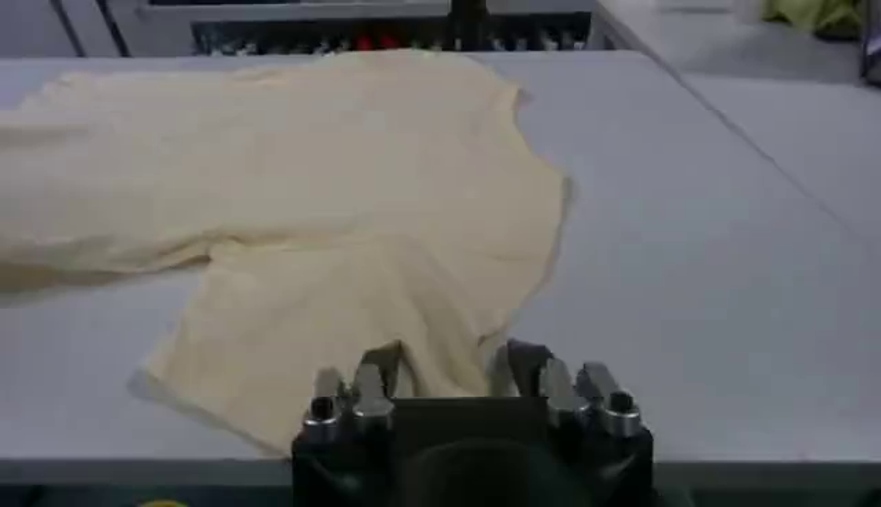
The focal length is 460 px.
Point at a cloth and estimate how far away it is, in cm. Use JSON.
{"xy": [340, 175], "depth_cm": 37.9}
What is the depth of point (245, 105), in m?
0.505
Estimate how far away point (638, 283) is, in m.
0.276
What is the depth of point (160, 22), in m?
1.371
